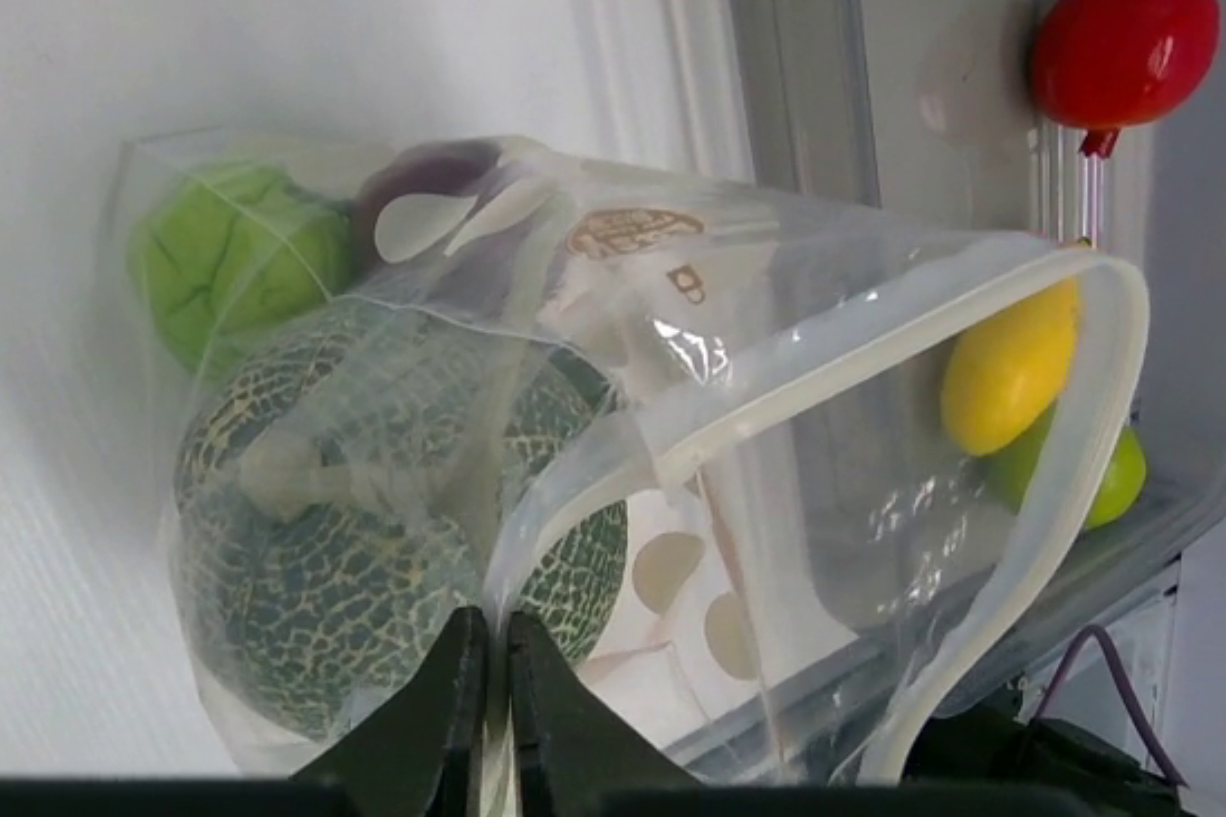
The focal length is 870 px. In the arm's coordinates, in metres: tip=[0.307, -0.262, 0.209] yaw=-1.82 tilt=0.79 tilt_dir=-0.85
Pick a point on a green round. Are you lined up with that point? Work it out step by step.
Green round: at (233, 248)
Going straight down, the gripper lands at: (433, 590)
Error right in the image ≈ -0.010 m
Error up in the image ≈ 0.072 m
Image right, in the arm's axes = (cos(yaw), sin(yaw)) = (cos(-1.82), sin(-1.82)) = (-0.247, -0.969)
Image up, in the arm's axes = (-sin(yaw), cos(yaw)) = (0.969, -0.247)
Move = error right * image right + error up * image up = -0.010 * (-0.247, -0.969) + 0.072 * (0.969, -0.247) = (0.072, -0.008) m
Goal = tip + move = (0.307, -0.262) + (0.072, -0.008) = (0.379, -0.270) m
Distance to move = sqrt(0.072^2 + (-0.008)^2) = 0.072 m
Lined up (within 0.02 m)? 0.072 >= 0.02, so no
